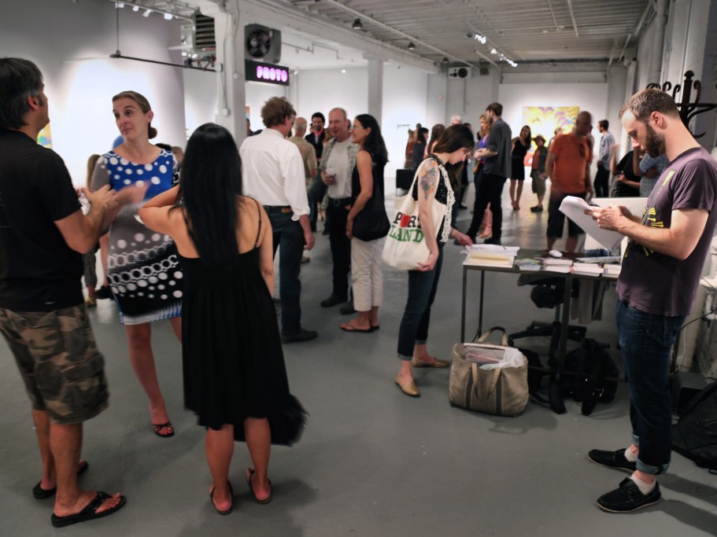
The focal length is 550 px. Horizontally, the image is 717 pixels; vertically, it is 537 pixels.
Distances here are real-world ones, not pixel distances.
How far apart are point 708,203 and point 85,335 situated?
7.30ft

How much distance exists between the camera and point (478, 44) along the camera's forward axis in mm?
14092

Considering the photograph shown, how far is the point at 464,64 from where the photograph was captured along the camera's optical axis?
18.0m

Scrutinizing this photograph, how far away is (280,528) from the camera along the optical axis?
2.10 meters

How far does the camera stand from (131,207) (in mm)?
2490

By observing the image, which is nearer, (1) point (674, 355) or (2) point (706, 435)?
(2) point (706, 435)

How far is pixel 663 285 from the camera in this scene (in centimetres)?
197

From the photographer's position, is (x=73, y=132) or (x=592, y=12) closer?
(x=73, y=132)

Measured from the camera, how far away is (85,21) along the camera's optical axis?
763cm

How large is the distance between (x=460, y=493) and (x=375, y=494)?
0.36 metres

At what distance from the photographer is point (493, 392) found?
9.54 feet

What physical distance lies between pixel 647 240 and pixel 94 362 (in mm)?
2042

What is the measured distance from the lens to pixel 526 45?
47.1 feet

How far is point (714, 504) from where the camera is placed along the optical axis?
224 cm

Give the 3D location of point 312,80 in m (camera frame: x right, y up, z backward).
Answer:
(-1.61, 6.62, -19.38)

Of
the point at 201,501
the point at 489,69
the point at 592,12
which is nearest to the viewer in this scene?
the point at 201,501

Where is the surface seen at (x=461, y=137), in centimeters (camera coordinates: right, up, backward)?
(55, 70, -295)

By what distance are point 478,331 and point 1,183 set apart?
284 cm

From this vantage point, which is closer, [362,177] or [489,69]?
[362,177]

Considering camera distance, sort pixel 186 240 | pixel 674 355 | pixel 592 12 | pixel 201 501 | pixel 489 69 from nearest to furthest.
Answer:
pixel 186 240
pixel 201 501
pixel 674 355
pixel 592 12
pixel 489 69

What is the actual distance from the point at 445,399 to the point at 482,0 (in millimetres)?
7928

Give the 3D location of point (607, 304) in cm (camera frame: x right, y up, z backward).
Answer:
(216, -32, -481)

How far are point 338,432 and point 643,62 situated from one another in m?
10.7
